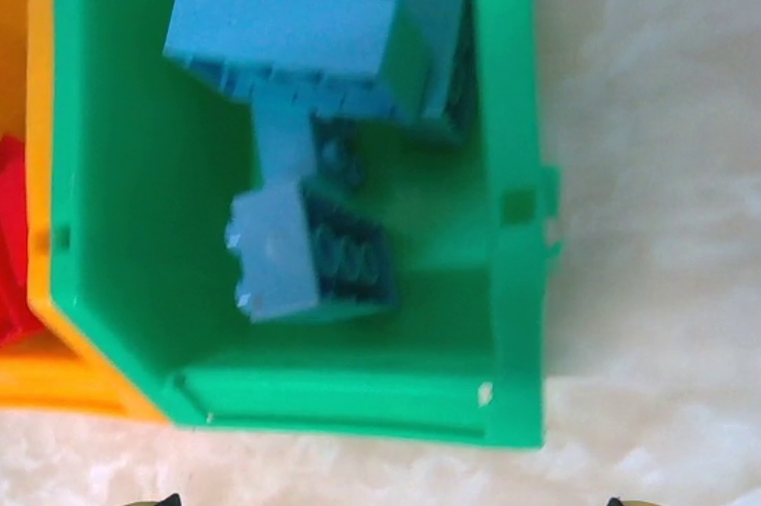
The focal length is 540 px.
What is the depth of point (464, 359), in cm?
15.7
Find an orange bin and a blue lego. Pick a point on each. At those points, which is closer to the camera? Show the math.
Orange bin: at (41, 373), depth: about 18.9 cm
Blue lego: at (340, 54), depth: about 12.7 cm
Depths: 12.7 < 18.9
Closer to the camera: blue lego
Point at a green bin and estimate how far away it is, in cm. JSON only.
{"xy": [154, 157], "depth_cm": 15.9}
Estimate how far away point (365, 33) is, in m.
0.12
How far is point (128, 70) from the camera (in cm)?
15.0
